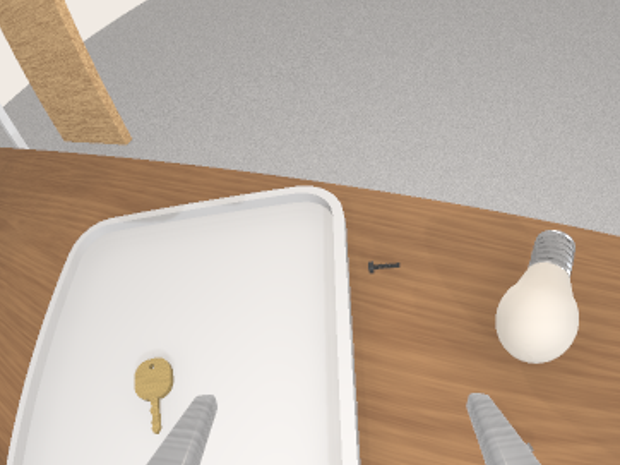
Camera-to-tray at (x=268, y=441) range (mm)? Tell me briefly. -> Looks like 192 mm.
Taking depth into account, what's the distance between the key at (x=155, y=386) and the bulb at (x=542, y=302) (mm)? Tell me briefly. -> About 218 mm.
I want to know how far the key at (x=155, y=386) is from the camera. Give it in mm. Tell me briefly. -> About 221 mm from the camera.
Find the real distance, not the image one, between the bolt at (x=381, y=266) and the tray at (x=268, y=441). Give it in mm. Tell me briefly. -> Roughly 123 mm in a straight line.
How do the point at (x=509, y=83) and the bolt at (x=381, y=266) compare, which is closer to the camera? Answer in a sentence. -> The bolt at (x=381, y=266) is the nearer one.
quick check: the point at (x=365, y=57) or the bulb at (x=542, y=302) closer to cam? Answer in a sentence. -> That's the bulb at (x=542, y=302).
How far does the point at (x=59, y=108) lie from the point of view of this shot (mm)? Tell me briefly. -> Around 1957 mm.
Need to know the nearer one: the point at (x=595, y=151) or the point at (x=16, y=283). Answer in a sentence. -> The point at (x=16, y=283) is the nearer one.
